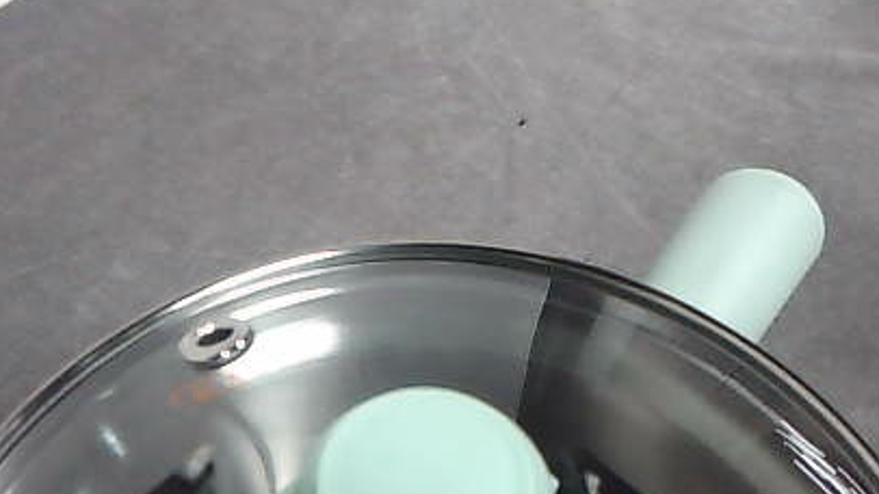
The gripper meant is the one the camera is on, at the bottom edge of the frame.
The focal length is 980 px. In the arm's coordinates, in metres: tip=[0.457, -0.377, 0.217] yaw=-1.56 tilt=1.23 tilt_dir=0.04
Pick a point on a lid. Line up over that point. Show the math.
Lid: at (245, 369)
Going straight down, the gripper lands at: (396, 486)
Gap right in the image ≈ -0.032 m
Gap up in the image ≈ 0.058 m
Image right, in the arm's axes = (cos(yaw), sin(yaw)) = (cos(-1.56), sin(-1.56)) = (0.011, -1.000)
Image up, in the arm's axes = (-sin(yaw), cos(yaw)) = (1.000, 0.011)
Move = gap right × image right + gap up × image up = -0.032 × (0.011, -1.000) + 0.058 × (1.000, 0.011) = (0.058, 0.033) m
Target = tip + move = (0.457, -0.377) + (0.058, 0.033) = (0.515, -0.344) m
Length of the move = √(0.058² + 0.033²) = 0.067 m
Already lined up (within 0.02 m)? 0.067 ≥ 0.02, so no
